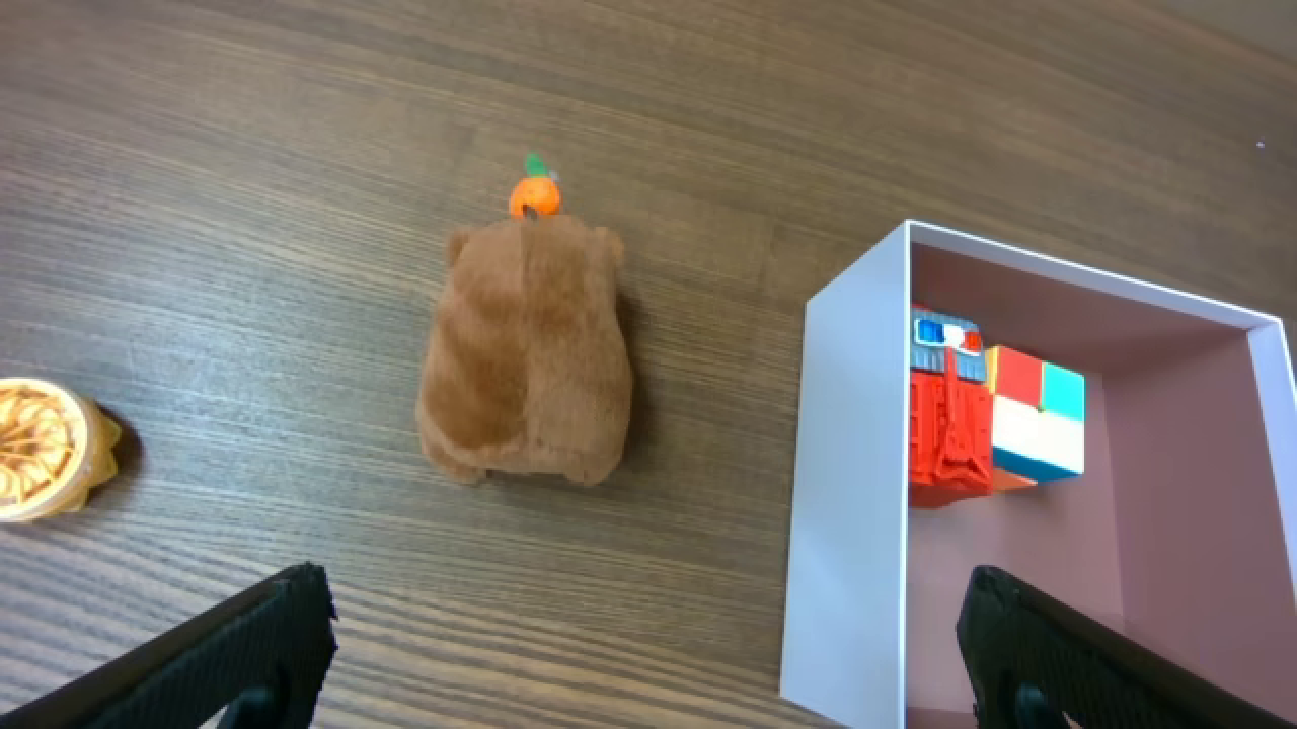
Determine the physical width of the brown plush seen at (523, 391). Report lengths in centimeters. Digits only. 6.8
